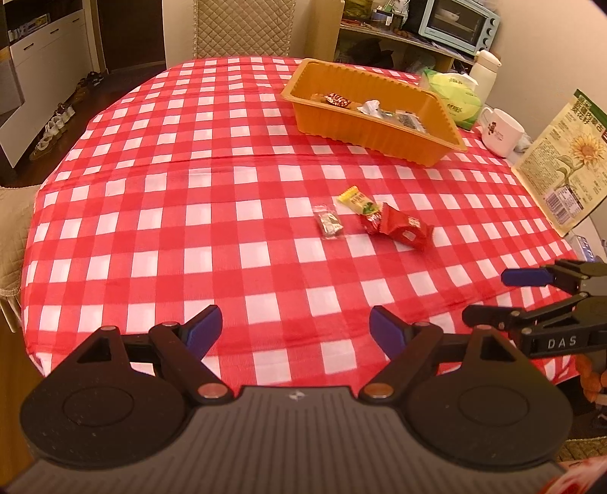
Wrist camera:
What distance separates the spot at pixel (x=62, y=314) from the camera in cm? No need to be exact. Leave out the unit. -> 20
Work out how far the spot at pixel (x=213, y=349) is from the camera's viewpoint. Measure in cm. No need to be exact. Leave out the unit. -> 21
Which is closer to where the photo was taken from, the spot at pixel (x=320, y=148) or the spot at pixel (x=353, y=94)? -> spot at pixel (x=320, y=148)
